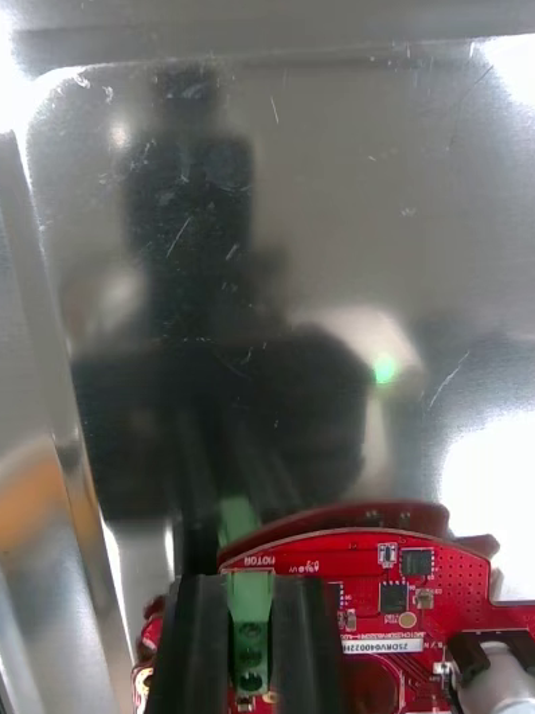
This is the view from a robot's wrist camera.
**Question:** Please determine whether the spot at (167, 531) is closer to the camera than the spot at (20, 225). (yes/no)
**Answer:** No.

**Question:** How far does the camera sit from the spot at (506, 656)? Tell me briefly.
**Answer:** About 4.2 inches.

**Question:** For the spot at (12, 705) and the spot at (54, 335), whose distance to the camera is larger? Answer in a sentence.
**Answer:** My answer is the spot at (12, 705).

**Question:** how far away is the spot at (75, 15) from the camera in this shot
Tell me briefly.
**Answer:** About 2.9 inches from the camera.

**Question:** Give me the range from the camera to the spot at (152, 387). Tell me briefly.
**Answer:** Approximately 3.7 inches.

